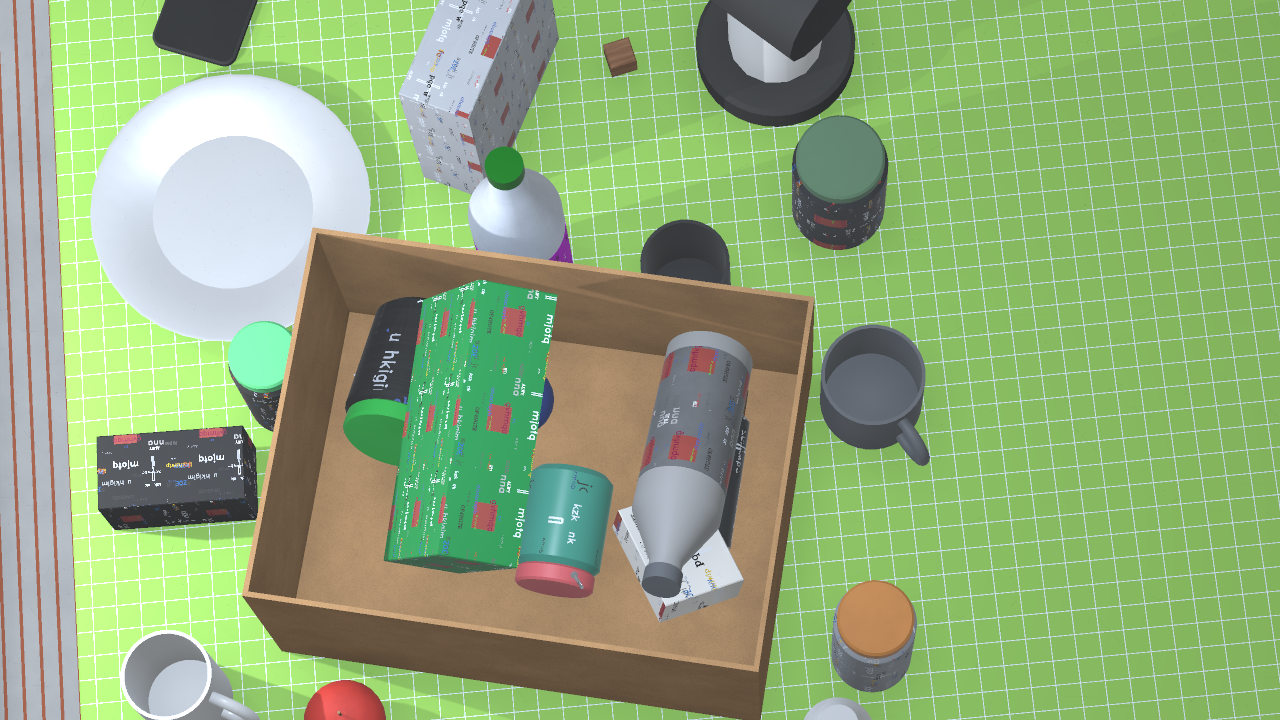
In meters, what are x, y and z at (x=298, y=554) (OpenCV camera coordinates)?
(-0.282, 0.160, 2.856)

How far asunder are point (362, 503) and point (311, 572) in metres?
0.072

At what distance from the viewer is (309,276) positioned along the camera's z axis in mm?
2728

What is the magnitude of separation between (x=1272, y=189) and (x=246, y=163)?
2.878 feet

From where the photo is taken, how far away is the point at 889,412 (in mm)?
2896

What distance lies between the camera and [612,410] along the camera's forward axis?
290.7cm

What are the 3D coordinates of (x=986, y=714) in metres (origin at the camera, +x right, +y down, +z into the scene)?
(0.283, 0.290, 2.827)

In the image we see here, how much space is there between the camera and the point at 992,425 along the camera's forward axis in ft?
9.495

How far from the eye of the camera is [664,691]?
2765mm

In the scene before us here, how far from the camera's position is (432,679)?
2854 mm

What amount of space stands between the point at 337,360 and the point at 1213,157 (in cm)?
76.4

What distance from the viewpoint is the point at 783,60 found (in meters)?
2.898

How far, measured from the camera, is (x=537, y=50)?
2.933m

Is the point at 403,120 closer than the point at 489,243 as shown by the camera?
No

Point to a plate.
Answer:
[223,202]

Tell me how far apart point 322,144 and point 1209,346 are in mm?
773
